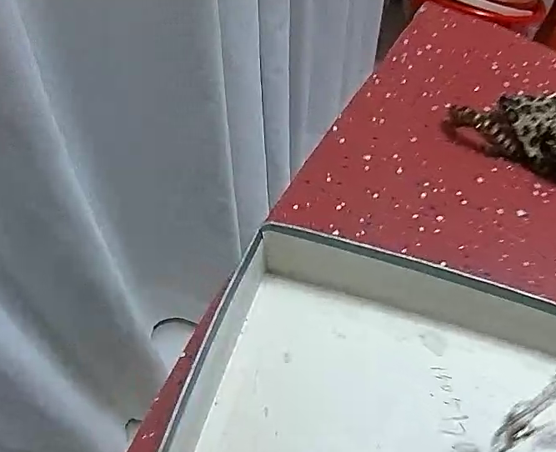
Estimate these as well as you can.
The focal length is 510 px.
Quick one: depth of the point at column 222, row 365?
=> 21.7cm from the camera.
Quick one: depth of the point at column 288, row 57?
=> 65.2cm from the camera.
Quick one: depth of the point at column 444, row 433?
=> 19.8cm from the camera.
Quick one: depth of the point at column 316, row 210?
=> 28.2cm from the camera.
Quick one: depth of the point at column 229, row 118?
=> 59.0cm from the camera.
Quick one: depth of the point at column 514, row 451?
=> 19.1cm from the camera.
